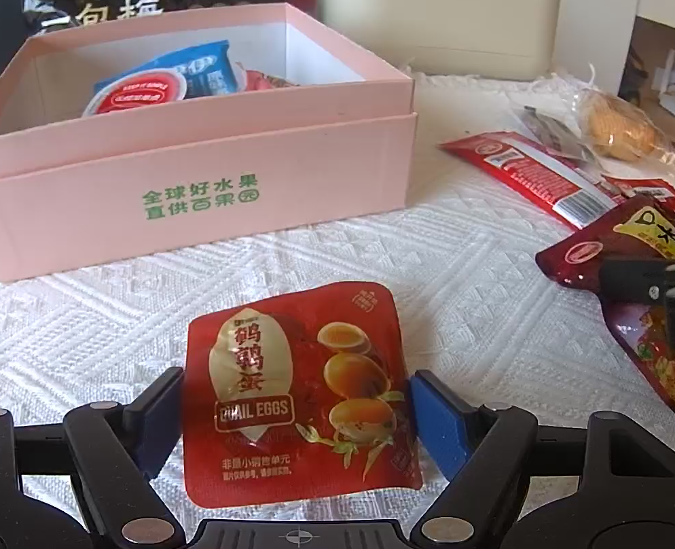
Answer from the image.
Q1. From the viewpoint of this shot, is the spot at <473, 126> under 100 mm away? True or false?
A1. False

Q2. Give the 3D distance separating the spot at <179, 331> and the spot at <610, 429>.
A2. ~146 mm

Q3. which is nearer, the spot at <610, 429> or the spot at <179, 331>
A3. It's the spot at <610, 429>.

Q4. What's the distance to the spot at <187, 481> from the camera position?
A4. Close to 124 mm.

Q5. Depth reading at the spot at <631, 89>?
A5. Around 1203 mm.

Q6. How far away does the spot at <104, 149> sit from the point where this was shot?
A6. Somewhere near 175 mm.

